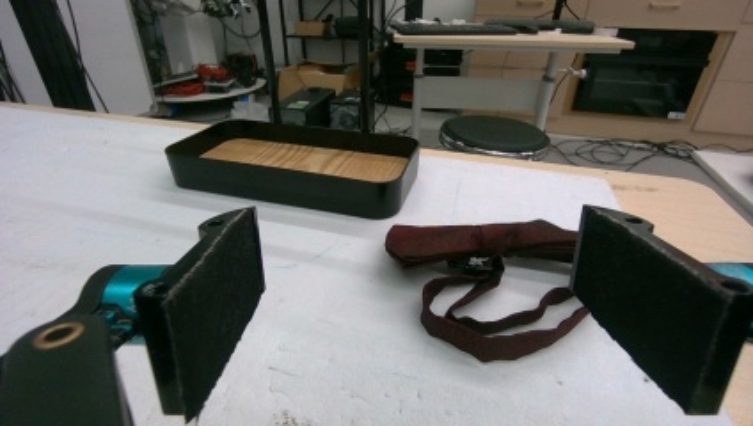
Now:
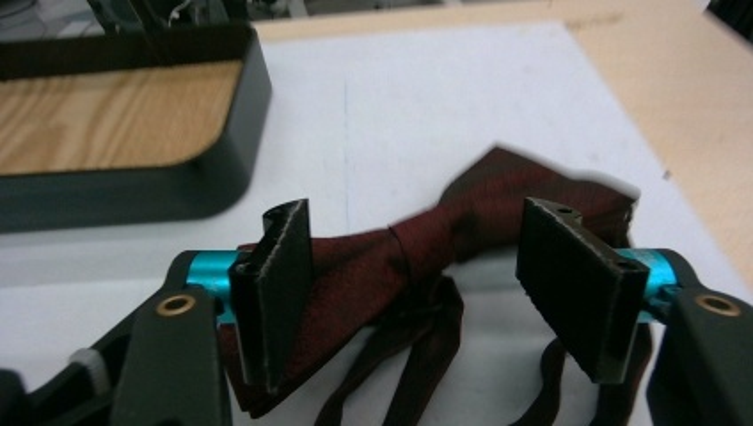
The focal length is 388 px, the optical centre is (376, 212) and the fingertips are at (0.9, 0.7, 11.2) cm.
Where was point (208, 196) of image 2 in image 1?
[381, 206]
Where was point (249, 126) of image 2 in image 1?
[408, 183]
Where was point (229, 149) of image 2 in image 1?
[398, 188]
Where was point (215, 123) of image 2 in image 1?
[392, 174]
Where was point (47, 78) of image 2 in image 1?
[299, 145]
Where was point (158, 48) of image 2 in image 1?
[362, 141]
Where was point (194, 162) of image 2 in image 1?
[383, 184]
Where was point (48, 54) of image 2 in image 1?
[303, 132]
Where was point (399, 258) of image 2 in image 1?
[479, 235]
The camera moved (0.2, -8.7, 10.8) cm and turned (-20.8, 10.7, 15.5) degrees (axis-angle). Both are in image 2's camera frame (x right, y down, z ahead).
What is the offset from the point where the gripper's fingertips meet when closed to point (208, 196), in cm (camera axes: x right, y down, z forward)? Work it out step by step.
Same point in image 1: (381, 206)
Lens distortion: small
With the camera's turn undone = (381, 206) rotated by (20.8, -10.7, -15.5) degrees = (283, 67)
Parallax in y = 67 - 196 = -129 px
Pixels from centre = 67 - 212 = -145 px
Depth = (focal length × move down - pixels from centre × move ahead) / parallax = (388 × (-8.7) - (-145) × 10.8) / (-129) = (-3375.6 - (-1566)) / (-129) = -1809.6 / (-129) = 14.0 cm
Right of the camera = (x - centre x) × depth / focal length = (208 - 376) × 14.0 / 388 = -6.1 cm
Down from the camera = (y - centre y) × depth / focal length = (196 - 212) × 14.0 / 388 = -0.6 cm
From the fingertips = (right, down, depth) - fingertips = (-6.1, -0.6, 14.0) - (0.9, 0.7, 11.2) = (-7.0, -1.3, 2.8) cm
Would closing now pinch that exact spot? no
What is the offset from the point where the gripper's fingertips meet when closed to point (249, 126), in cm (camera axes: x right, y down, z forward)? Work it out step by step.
Same point in image 1: (408, 183)
Lens distortion: small
With the camera's turn undone = (408, 183) rotated by (20.8, -10.7, -15.5) degrees = (304, 33)
Parallax in y = 33 - 126 = -93 px
Pixels from centre = 33 - 212 = -179 px
Depth = (focal length × move down - pixels from centre × move ahead) / parallax = (388 × (-8.7) - (-179) × 10.8) / (-93) = (-3375.6 - (-1933.2)) / (-93) = -1442.4 / (-93) = 15.5 cm
Right of the camera = (x - centre x) × depth / focal length = (249 - 376) × 15.5 / 388 = -5.1 cm
Down from the camera = (y - centre y) × depth / focal length = (126 - 212) × 15.5 / 388 = -3.4 cm
From the fingertips = (right, down, depth) - fingertips = (-5.1, -3.4, 15.5) - (0.9, 0.7, 11.2) = (-6.0, -4.1, 4.3) cm
Would closing now pinch that exact spot? no
